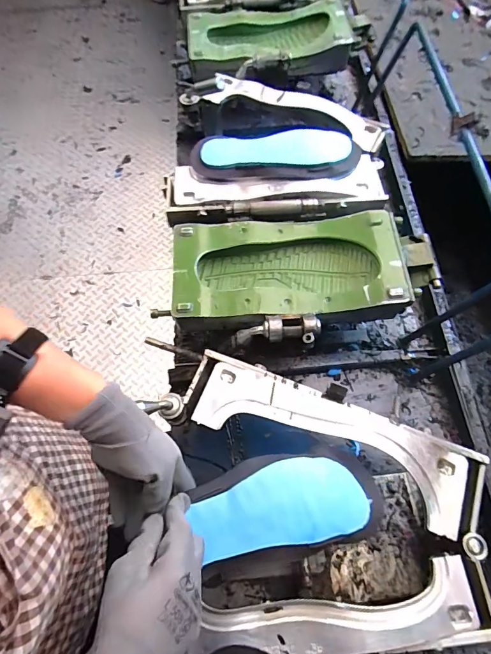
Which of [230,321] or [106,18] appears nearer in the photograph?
[230,321]

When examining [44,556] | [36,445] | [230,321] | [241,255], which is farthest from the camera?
[241,255]

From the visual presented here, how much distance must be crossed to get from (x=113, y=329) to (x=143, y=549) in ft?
3.816

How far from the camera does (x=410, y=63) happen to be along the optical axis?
3.336ft

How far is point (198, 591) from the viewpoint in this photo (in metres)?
0.349

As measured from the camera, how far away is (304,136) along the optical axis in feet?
2.078

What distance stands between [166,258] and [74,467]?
113.2 centimetres

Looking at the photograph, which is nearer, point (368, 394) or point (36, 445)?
point (36, 445)

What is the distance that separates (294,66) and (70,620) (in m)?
1.008

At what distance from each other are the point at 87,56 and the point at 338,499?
259.1cm

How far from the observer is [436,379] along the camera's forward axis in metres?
0.662

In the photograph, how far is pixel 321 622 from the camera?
393mm

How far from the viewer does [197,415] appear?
496 millimetres

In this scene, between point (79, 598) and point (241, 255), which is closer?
point (79, 598)

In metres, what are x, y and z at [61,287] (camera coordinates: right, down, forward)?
(-0.743, -0.161, 1.515)

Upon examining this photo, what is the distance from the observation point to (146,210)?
1.630 meters

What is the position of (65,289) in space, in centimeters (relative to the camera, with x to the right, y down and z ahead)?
(-72.2, -15.0, 150.9)

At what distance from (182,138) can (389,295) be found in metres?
0.646

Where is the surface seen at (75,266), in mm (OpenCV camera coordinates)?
(-698, -248, 1542)

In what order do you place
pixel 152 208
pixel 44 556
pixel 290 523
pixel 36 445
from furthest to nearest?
pixel 152 208
pixel 36 445
pixel 290 523
pixel 44 556

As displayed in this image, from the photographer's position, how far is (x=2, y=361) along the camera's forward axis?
1.103ft

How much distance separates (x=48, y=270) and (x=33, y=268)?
0.082 m

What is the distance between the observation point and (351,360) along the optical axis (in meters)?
0.665
